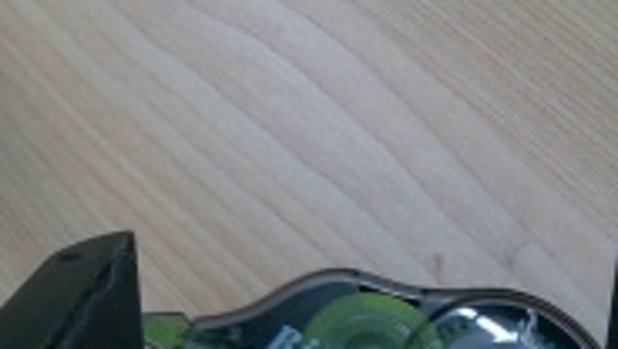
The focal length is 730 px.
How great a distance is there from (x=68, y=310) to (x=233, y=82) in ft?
0.390

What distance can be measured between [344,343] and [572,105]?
93 mm

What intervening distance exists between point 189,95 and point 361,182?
1.92 inches

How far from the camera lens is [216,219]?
0.172 meters

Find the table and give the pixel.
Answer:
(445, 25)

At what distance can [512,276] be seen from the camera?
0.557ft

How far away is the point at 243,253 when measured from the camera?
0.169 metres

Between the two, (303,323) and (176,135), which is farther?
(176,135)

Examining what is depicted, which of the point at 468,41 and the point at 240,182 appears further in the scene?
the point at 468,41

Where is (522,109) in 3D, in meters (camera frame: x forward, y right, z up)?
(0.190, 0.055, 0.017)

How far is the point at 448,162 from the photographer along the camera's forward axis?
0.182 meters

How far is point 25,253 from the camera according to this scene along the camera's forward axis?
166 mm

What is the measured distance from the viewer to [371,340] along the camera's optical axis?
146 mm

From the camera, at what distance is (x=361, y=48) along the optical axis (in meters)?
0.196

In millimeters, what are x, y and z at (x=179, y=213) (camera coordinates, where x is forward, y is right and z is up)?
(172, -30, -9)

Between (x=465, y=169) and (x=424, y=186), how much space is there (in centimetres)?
1.2

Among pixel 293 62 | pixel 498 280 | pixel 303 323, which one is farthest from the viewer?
pixel 293 62

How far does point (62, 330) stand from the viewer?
73 millimetres
